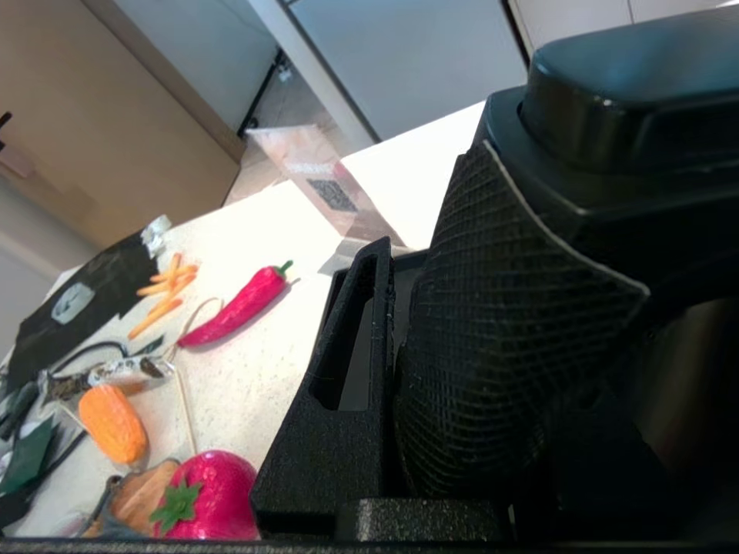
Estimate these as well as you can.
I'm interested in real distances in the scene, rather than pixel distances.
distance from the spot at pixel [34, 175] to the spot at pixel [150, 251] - 1.66 m
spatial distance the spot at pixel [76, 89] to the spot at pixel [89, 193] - 0.48 m
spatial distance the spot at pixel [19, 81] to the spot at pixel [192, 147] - 0.87 m
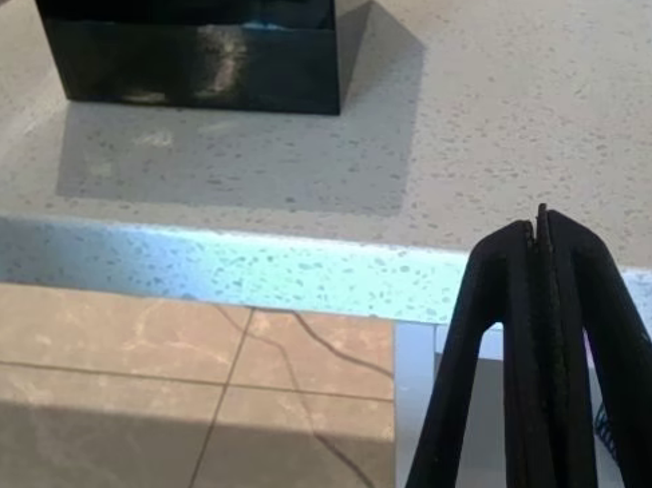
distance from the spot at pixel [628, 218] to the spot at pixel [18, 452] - 1.12 m
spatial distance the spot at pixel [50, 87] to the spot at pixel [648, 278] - 0.28 m
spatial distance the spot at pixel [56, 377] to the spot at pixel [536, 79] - 1.10 m
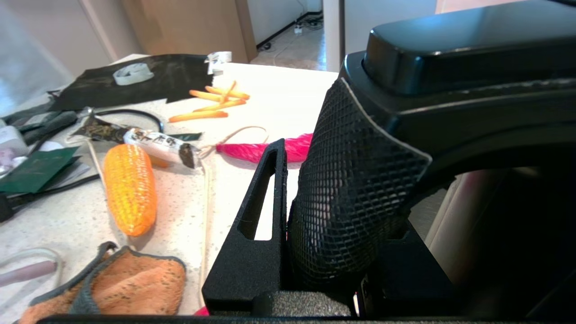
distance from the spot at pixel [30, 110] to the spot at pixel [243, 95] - 0.40 m
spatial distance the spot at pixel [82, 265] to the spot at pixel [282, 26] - 3.60 m
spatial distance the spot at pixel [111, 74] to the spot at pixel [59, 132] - 0.23 m
